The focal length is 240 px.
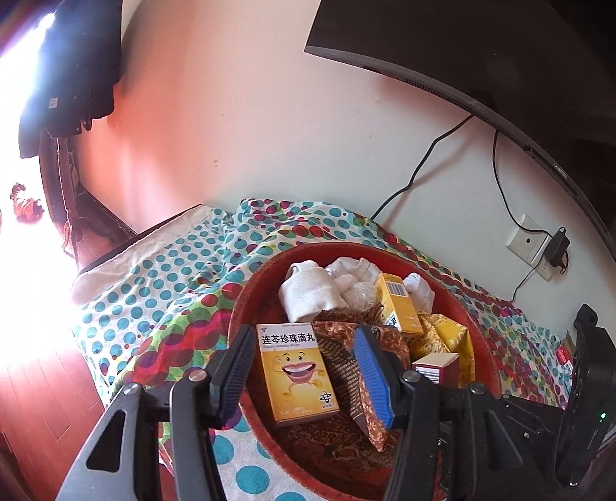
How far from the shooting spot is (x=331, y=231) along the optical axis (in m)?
0.414

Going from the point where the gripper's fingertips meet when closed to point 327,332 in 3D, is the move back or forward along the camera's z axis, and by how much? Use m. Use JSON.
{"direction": "forward", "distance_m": 0.032}

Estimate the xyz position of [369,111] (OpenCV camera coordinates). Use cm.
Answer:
(12.7, -29.6, 37.3)

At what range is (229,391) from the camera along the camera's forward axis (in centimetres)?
7.1

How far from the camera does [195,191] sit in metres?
0.663

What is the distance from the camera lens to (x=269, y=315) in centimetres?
24.2

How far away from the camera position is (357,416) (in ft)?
0.485

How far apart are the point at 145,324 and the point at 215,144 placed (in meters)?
0.485

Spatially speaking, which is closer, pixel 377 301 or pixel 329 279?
pixel 329 279

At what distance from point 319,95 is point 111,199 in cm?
129.6

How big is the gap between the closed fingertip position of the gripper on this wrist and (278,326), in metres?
0.073

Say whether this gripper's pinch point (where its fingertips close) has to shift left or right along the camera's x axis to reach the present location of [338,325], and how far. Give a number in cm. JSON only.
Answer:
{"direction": "right", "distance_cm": 2.5}

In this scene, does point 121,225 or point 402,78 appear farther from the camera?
point 121,225

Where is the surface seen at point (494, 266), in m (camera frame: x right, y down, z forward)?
(0.421, 0.002, 0.396)

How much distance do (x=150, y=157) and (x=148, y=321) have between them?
0.687m

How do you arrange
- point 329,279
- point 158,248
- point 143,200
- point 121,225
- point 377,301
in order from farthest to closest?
point 121,225 > point 143,200 > point 158,248 > point 377,301 > point 329,279

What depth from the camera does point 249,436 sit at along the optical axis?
5.64 inches

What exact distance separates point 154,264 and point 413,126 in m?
0.590

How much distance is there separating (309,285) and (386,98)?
386mm

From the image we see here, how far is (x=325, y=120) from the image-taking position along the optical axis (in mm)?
418

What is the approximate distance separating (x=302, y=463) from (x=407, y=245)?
0.429m

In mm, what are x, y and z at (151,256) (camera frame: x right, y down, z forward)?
(-337, -22, 445)

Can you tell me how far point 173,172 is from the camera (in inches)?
26.22

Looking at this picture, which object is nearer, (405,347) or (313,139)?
(405,347)

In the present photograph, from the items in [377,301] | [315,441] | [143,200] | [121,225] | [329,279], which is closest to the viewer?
[315,441]

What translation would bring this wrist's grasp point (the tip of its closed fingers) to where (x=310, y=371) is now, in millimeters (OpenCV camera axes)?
(5, 48, 42)

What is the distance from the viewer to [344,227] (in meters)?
0.444
